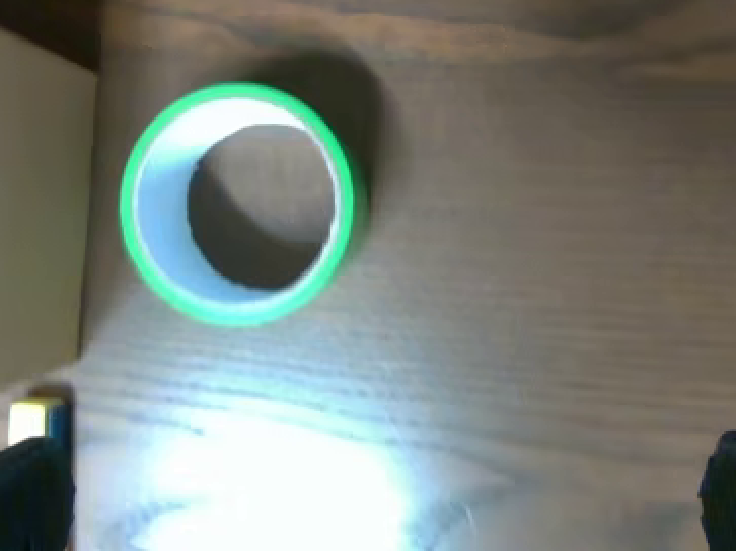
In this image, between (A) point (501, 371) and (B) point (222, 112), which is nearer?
(B) point (222, 112)

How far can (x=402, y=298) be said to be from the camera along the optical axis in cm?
28.7

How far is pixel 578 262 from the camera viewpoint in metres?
0.28

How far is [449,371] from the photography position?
0.29 metres

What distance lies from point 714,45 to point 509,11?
84 millimetres

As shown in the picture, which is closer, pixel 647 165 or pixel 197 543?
pixel 647 165

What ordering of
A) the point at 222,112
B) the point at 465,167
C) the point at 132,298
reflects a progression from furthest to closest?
the point at 132,298, the point at 465,167, the point at 222,112

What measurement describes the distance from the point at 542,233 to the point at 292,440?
0.14 meters

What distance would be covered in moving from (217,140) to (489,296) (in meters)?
0.14

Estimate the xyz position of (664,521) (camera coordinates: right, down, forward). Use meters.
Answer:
(0.126, 0.105, 0.281)

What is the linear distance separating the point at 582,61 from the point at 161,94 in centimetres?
18.4

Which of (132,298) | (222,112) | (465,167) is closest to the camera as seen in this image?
(222,112)

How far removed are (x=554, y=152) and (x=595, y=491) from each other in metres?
0.15

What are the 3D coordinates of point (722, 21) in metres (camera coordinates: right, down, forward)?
(0.145, -0.104, 0.260)

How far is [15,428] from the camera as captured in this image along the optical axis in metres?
0.31

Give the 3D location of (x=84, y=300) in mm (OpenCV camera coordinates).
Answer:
(-131, 11, 306)

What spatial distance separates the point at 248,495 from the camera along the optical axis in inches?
11.91

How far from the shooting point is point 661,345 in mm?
275

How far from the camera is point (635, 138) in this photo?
0.881ft

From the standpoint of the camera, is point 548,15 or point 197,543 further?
point 197,543

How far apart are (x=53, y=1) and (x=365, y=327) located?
0.20 metres

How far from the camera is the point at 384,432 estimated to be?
0.29 metres

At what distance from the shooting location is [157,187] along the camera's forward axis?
26.2cm
